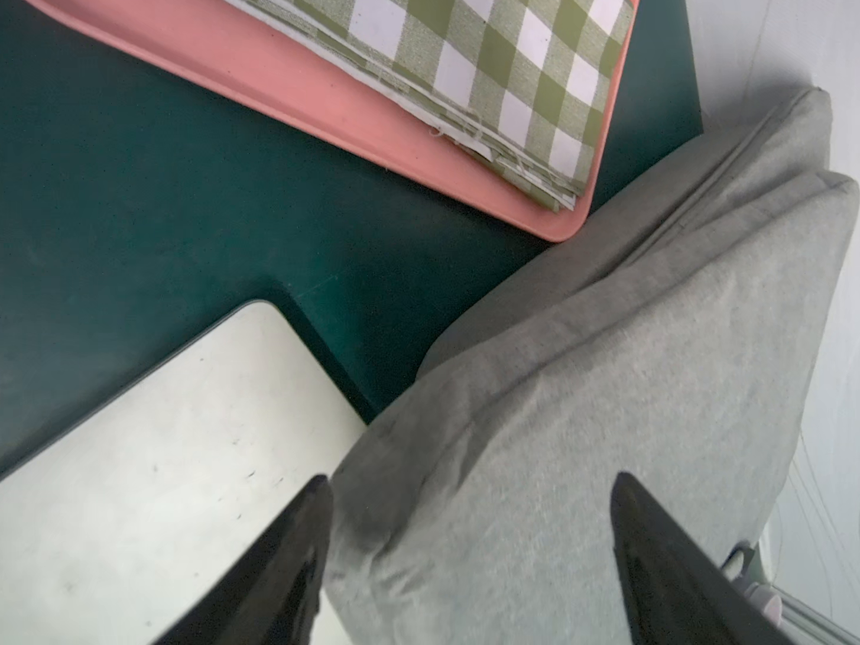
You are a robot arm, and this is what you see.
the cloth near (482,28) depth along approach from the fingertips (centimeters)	19.7
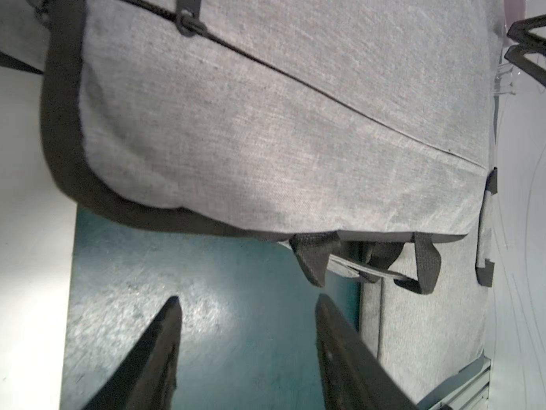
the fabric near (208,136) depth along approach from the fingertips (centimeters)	2.9
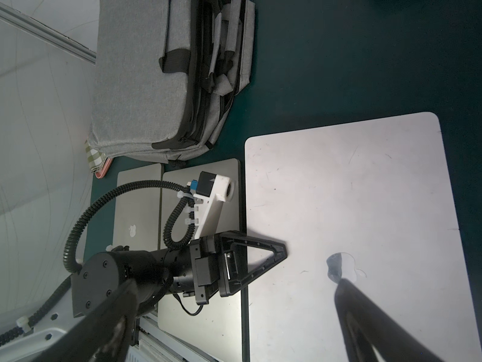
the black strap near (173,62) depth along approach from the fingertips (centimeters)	33.2
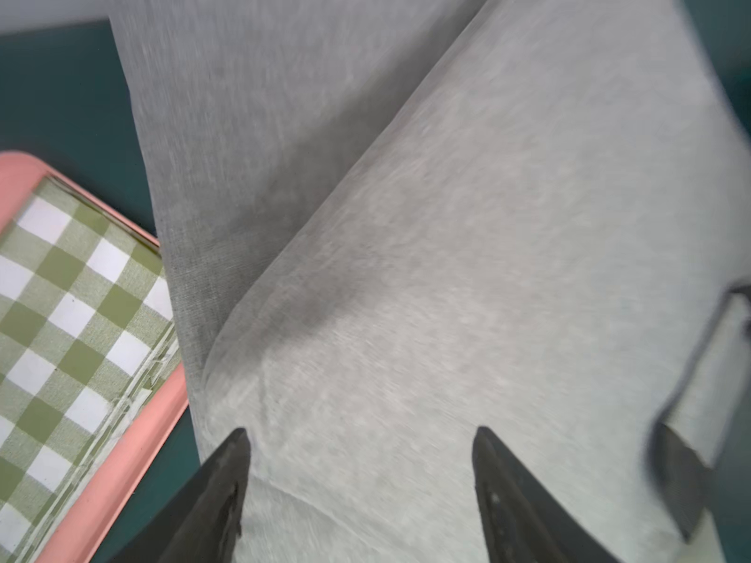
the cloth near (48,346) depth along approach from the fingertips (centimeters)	12.4
